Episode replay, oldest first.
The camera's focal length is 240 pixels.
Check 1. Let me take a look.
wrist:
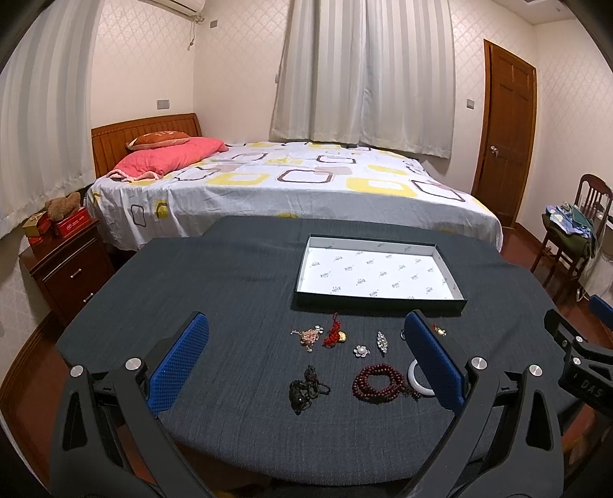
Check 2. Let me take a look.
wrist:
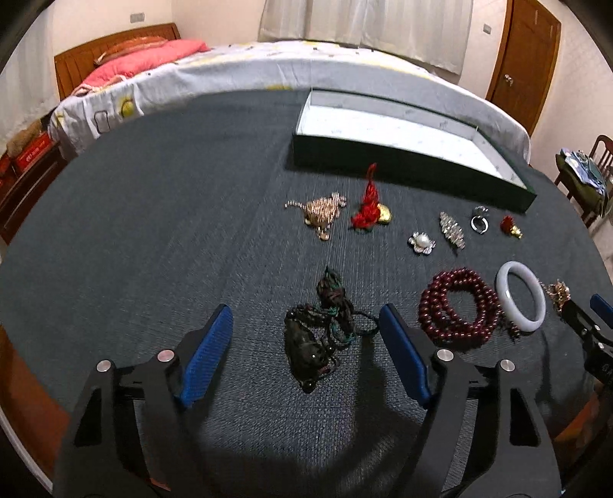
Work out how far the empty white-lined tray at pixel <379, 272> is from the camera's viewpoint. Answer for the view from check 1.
49.6 cm

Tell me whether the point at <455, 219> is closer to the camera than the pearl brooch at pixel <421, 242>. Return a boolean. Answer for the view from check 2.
false

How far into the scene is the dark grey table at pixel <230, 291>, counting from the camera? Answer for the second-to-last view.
43.3 cm

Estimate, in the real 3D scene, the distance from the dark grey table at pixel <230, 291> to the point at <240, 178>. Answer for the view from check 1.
64.3 cm

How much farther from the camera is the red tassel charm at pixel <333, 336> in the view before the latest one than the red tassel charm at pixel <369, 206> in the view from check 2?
16.3 cm

